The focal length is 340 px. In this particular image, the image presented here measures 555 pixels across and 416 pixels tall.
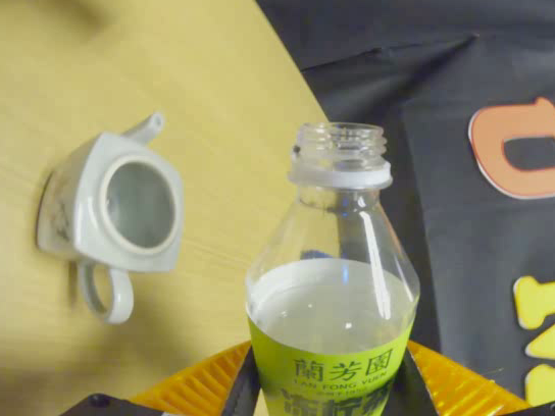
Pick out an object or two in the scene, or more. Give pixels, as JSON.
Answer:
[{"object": "uncapped water bottle", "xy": [333, 308]}]

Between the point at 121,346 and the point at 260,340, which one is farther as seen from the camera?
the point at 121,346

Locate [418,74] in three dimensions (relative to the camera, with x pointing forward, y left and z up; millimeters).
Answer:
(733, -341, 389)

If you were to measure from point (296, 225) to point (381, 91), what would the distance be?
785 mm

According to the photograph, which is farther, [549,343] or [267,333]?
[549,343]

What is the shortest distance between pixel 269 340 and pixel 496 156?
0.72 meters

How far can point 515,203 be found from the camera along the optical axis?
553 millimetres

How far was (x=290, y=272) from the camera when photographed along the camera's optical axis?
0.10 meters

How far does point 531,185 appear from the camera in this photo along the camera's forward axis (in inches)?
21.71

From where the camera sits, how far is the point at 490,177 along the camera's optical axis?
0.60m

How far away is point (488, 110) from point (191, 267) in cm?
74.6

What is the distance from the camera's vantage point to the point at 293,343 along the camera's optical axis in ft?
0.30

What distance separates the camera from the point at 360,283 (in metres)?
0.09

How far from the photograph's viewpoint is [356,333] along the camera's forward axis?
0.290 ft

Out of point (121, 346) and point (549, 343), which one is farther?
point (549, 343)

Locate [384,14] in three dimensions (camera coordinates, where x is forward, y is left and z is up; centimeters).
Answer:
(72.5, -25.7, 59.2)

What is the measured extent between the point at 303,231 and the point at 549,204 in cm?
68.4

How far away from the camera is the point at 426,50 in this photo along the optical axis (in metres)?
0.72
